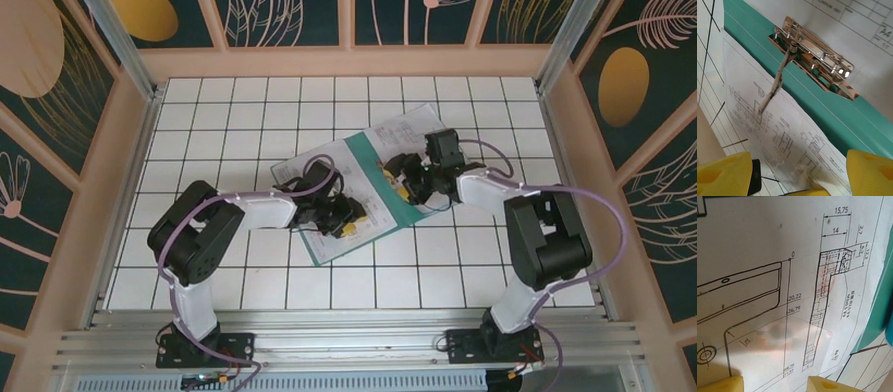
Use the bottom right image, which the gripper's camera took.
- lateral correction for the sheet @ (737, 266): left
